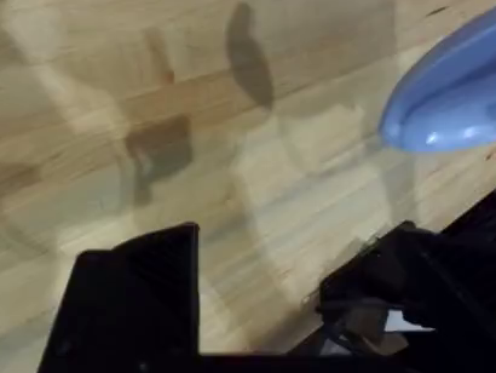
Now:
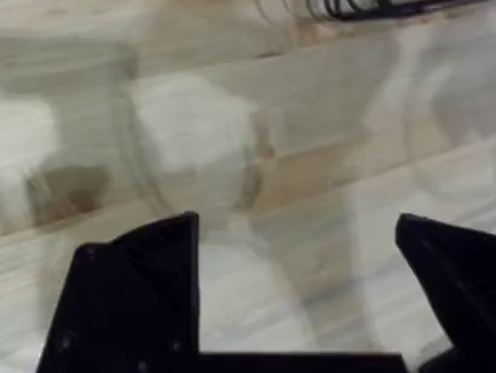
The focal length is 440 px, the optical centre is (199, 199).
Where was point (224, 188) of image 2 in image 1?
[120, 118]
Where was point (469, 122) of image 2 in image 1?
[366, 43]
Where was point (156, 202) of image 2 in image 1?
[38, 139]
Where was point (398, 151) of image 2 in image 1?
[300, 74]
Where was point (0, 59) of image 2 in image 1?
out of view
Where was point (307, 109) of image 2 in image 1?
[208, 26]
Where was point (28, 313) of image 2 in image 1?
out of view
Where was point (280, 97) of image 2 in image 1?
[177, 11]
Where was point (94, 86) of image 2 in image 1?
out of view
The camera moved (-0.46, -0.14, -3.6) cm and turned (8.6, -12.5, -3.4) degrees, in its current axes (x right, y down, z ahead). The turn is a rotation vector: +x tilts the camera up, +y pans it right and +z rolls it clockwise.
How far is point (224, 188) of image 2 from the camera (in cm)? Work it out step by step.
Match in image 1: (120, 118)
Lens distortion: small
Without the rotation = (120, 118) rotated by (-8.6, 12.5, 3.4) degrees = (220, 184)
Disparity in x = 220 − 224 = -4 px, too small to triangulate
Estimated depth ≈ 39.5 cm
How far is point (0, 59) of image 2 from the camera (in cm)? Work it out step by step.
Match in image 1: out of view, so can't triangulate
Estimated depth ≈ 31.4 cm
